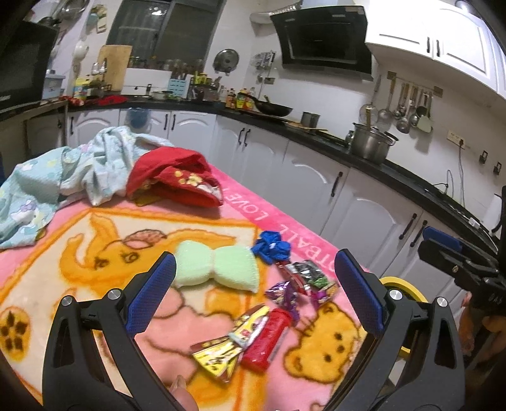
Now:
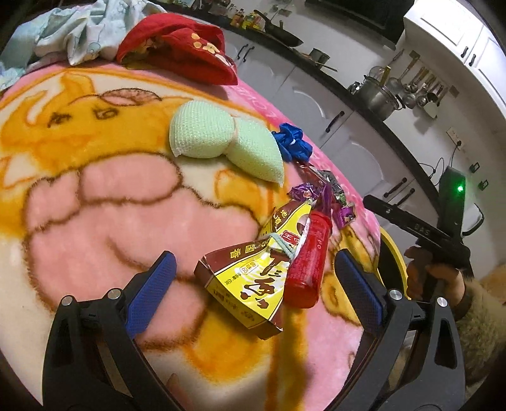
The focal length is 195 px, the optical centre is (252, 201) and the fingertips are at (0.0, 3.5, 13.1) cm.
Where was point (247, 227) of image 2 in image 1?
[226, 326]
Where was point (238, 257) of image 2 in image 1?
[208, 346]
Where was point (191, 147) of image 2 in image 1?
[185, 282]
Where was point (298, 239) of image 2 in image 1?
[250, 334]
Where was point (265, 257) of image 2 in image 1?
[229, 345]
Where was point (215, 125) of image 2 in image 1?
[199, 264]
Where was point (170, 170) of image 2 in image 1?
[176, 296]
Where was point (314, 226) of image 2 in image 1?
[270, 321]
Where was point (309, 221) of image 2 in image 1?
[266, 319]
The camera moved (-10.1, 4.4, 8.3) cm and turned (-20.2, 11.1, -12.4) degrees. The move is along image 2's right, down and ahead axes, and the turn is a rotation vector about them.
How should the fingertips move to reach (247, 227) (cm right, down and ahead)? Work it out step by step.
Same point in image 1: (226, 326)
Lens distortion: too large to triangulate
Estimated depth: about 16.1 cm
Right of the camera = (x - centre x) * depth / focal length = (247 - 252) * 16.1 / 195 = -0.4 cm
Down from the camera = (y - centre y) * depth / focal length = (227 - 201) * 16.1 / 195 = 2.1 cm
Offset = (right, down, depth) - fingertips = (-0.4, 2.1, 16.1) - (0.0, 3.5, 13.1) = (-0.4, -1.4, 3.0) cm
Between the fingers? no
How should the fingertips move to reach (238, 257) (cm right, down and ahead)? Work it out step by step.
Same point in image 1: (208, 346)
Lens distortion: too large to triangulate
Estimated depth: about 10.6 cm
Right of the camera = (x - centre x) * depth / focal length = (238 - 252) * 10.6 / 195 = -0.8 cm
Down from the camera = (y - centre y) * depth / focal length = (257 - 201) * 10.6 / 195 = 3.0 cm
Offset = (right, down, depth) - fingertips = (-0.8, 3.0, 10.6) - (0.0, 3.5, 13.1) = (-0.8, -0.5, -2.5) cm
Between the fingers? yes
